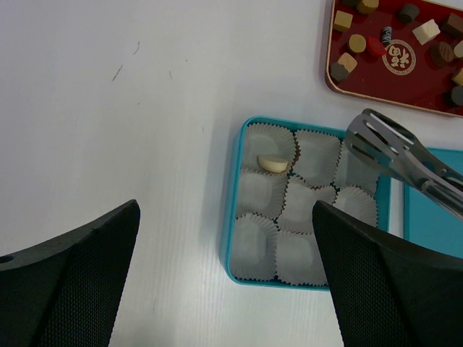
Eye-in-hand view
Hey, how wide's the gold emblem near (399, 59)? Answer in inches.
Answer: 2.0in
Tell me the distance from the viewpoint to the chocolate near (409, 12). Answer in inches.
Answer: 15.9in
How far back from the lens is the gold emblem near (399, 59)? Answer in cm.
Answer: 41.0cm
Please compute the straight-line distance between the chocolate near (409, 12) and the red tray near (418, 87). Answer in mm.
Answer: 107mm
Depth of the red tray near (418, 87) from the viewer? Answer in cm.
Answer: 41.0cm
